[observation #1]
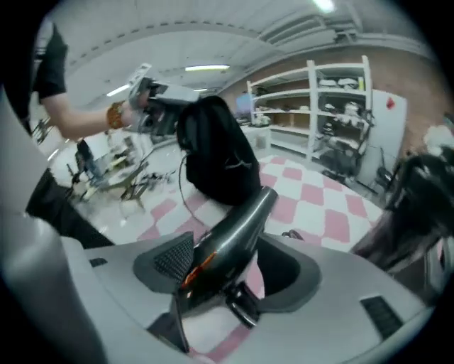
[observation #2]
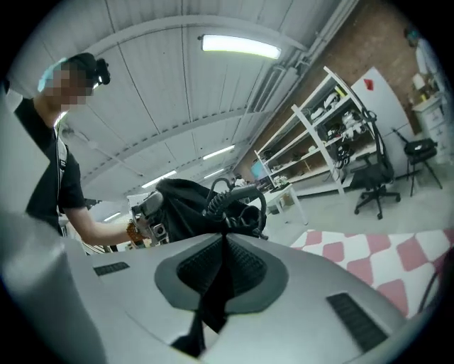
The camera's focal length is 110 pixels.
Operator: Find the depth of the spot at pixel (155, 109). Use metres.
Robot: 1.49
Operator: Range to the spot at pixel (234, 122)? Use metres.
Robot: 3.00
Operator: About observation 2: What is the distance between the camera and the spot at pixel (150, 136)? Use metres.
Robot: 2.00
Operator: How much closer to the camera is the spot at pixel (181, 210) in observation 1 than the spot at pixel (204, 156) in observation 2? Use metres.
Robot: 3.33
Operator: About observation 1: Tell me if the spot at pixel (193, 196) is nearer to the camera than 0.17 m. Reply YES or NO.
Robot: NO
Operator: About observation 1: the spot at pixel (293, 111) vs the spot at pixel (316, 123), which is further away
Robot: spot at pixel (293, 111)
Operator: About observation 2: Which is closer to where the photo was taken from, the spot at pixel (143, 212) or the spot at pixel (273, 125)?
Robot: spot at pixel (143, 212)
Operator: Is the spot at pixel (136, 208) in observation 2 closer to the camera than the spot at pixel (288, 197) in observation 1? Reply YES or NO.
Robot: YES
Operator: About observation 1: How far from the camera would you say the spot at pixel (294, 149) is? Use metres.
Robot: 2.26
